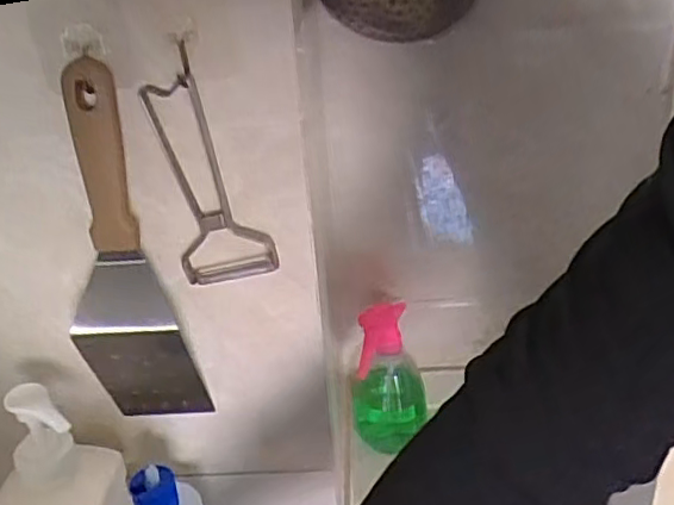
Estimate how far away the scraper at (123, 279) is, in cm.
47.9
